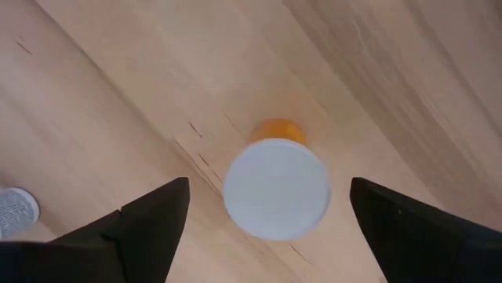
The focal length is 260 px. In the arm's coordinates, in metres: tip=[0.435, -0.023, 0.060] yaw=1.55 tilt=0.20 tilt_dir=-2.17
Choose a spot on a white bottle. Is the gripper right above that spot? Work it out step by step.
White bottle: at (16, 211)
Going straight down, the gripper lands at: (274, 186)
Offset right in the picture ~ -0.198 m
Offset up in the picture ~ -0.053 m
Picture right, in the arm's axes = (cos(yaw), sin(yaw)) = (cos(1.55), sin(1.55)) = (0.021, 1.000)
Picture up, in the arm's axes = (-sin(yaw), cos(yaw)) = (-1.000, 0.021)
Move = offset right * picture right + offset up * picture up = -0.198 * (0.021, 1.000) + (-0.053) * (-1.000, 0.021) = (0.049, -0.199) m
New position = tip + move = (0.435, -0.023) + (0.049, -0.199) = (0.484, -0.222) m
Distance to move = sqrt(0.049**2 + (-0.199)**2) = 0.205 m
Lined up (within 0.02 m)? 0.205 >= 0.02, so no
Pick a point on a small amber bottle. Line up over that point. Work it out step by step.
Small amber bottle: at (276, 186)
Going straight down, the gripper lands at: (274, 186)
Offset right in the picture ~ 0.001 m
Offset up in the picture ~ 0.003 m
Picture right, in the arm's axes = (cos(yaw), sin(yaw)) = (cos(1.55), sin(1.55)) = (0.021, 1.000)
Picture up, in the arm's axes = (-sin(yaw), cos(yaw)) = (-1.000, 0.021)
Move = offset right * picture right + offset up * picture up = 0.001 * (0.021, 1.000) + 0.003 * (-1.000, 0.021) = (-0.003, 0.001) m
New position = tip + move = (0.435, -0.023) + (-0.003, 0.001) = (0.432, -0.022) m
Distance to move = sqrt((-0.003)**2 + 0.001**2) = 0.003 m
Lined up before moving (within 0.02 m)? 0.003 < 0.02, so yes
